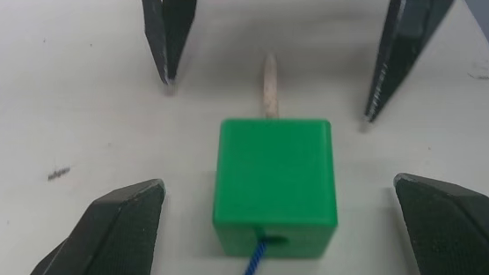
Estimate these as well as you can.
**How wide does the green block at pixel (275, 181) measure?
[a] 2.8 cm
[b] 8.3 cm
[c] 4.9 cm**
[a] 2.8 cm

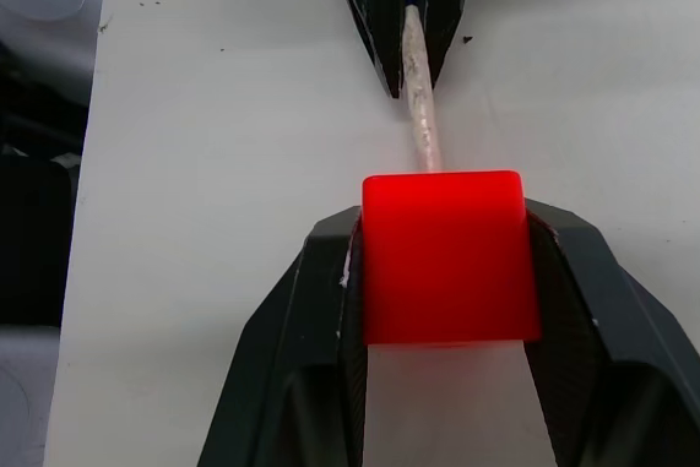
**How wide does the red block at pixel (448, 278) measure?
[a] 2.8 cm
[b] 4.8 cm**
[a] 2.8 cm

